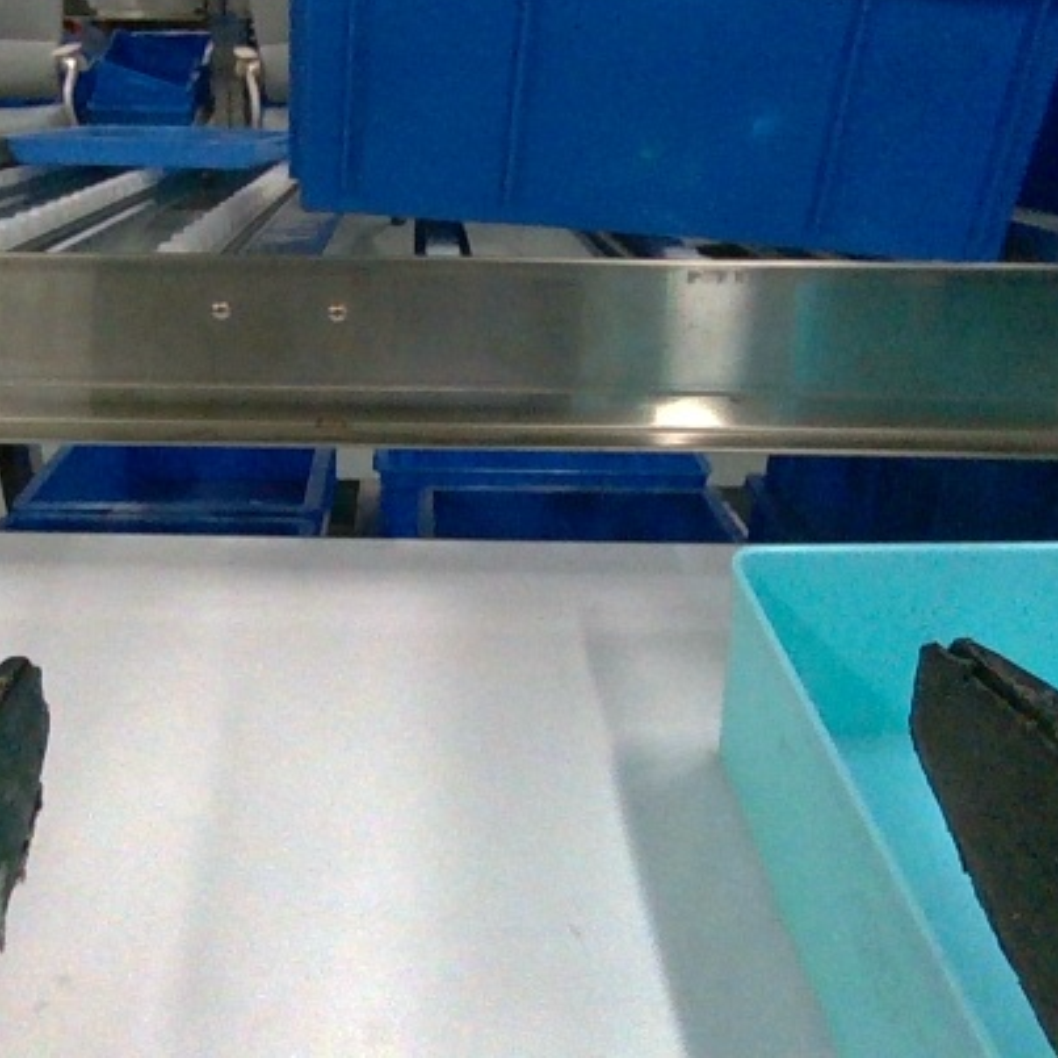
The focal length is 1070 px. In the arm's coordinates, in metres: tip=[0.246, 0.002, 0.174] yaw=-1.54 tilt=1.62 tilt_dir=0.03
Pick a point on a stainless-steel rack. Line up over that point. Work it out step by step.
Stainless-steel rack: at (326, 337)
Spot straight below the gripper: below the picture
Offset right in the picture ≈ -0.042 m
Offset up in the picture ≈ 0.413 m
Picture right, in the arm's axes = (cos(yaw), sin(yaw)) = (cos(-1.54), sin(-1.54)) = (0.031, -1.000)
Picture up, in the arm's axes = (-sin(yaw), cos(yaw)) = (1.000, 0.031)
Move = offset right × picture right + offset up × picture up = -0.042 × (0.031, -1.000) + 0.413 × (1.000, 0.031) = (0.412, 0.055) m
Goal = tip + move = (0.246, 0.002) + (0.412, 0.055) = (0.658, 0.057) m
Length of the move = √(0.412² + 0.055²) = 0.416 m
Lined up before the move (within 0.02 m)? 0.416 ≥ 0.02, so no
